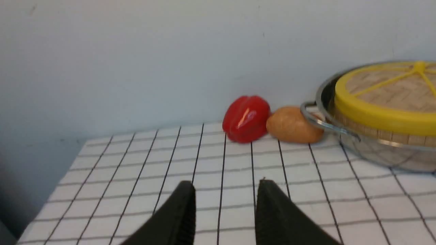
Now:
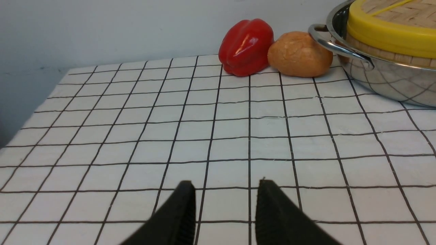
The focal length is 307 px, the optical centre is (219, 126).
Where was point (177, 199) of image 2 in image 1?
on the gripper
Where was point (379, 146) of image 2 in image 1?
[371, 213]
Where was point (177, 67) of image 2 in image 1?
[186, 135]
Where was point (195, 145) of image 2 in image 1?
[206, 216]
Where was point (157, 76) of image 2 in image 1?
[168, 144]
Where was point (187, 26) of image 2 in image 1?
[194, 99]
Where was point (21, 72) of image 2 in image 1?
[42, 144]
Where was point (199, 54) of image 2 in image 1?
[204, 121]
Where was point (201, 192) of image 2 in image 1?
out of view
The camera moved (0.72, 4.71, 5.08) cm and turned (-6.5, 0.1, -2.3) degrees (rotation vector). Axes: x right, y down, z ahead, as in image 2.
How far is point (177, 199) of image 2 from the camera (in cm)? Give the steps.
Match in image 1: it moves with the camera, so can't triangulate
Depth by eye: about 9.9 cm
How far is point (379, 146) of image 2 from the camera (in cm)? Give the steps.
Match in image 1: (371, 213)
Lens distortion: small
Corrected for the turn = (371, 213) rotated by (6.5, -0.1, 2.3) degrees = (364, 182)
Parallax in y = 182 - 146 = 36 px
Pixels from centre = 182 - 126 = 56 px
Depth = (focal length * move down - pixels from centre * move ahead) / parallax = (307 * 4.71 - 56 * 5.08) / 36 = (1445.97 - 284.48) / 36 = 1161.49 / 36 = 32.3 cm
